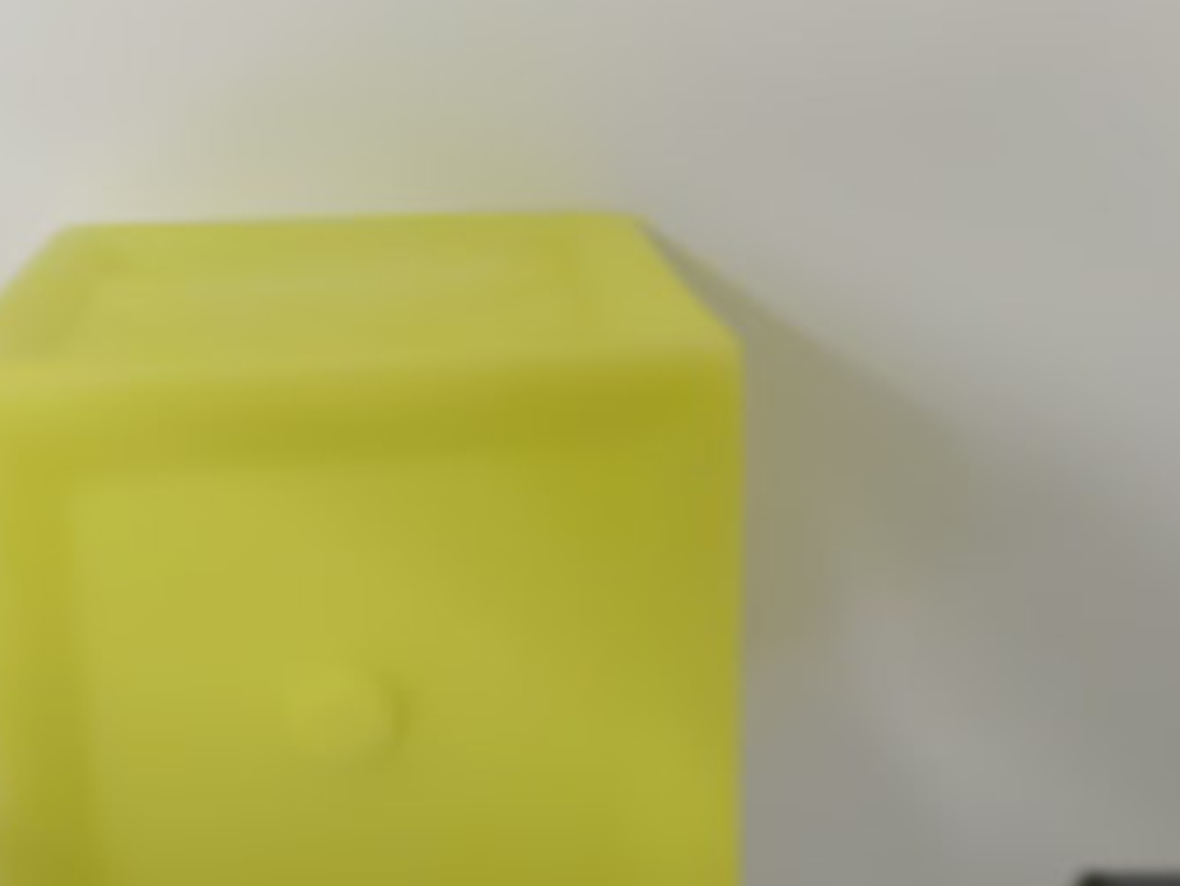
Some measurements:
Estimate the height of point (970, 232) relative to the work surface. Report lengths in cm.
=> Roughly 0.0 centimetres
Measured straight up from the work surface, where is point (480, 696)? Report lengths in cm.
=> Roughly 5.0 centimetres
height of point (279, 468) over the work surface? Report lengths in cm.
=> Roughly 5.0 centimetres
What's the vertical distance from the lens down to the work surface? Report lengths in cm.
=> Roughly 16.5 centimetres
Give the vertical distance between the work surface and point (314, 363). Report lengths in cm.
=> Roughly 4.9 centimetres
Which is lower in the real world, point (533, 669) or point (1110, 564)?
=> Point (1110, 564)
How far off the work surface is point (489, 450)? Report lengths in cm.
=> Roughly 5.1 centimetres
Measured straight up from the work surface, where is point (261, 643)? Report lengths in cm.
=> Roughly 5.0 centimetres
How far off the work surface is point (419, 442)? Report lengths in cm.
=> Roughly 5.0 centimetres
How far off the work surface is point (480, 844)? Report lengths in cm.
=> Roughly 5.0 centimetres
